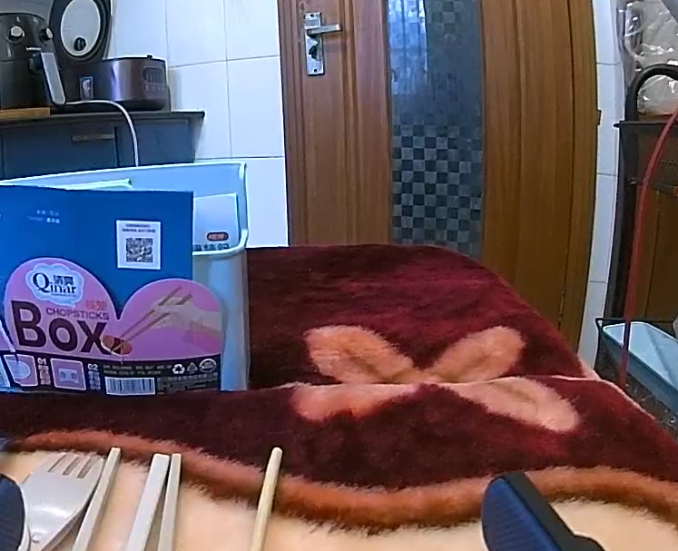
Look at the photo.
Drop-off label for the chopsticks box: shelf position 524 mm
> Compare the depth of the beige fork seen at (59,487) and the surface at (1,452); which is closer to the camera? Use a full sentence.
Of the two, the beige fork seen at (59,487) and the surface at (1,452), the one nearest the camera is the beige fork seen at (59,487).
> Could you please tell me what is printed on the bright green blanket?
The blanket is actually dark red.
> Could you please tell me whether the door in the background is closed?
Yes, the door appears to be closed.
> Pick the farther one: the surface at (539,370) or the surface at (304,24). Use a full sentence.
Measured from the camera, the farther of the surface at (539,370) and the surface at (304,24) is the surface at (304,24).
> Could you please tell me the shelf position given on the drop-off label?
524 mm
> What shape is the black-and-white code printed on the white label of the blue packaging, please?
The code is square.
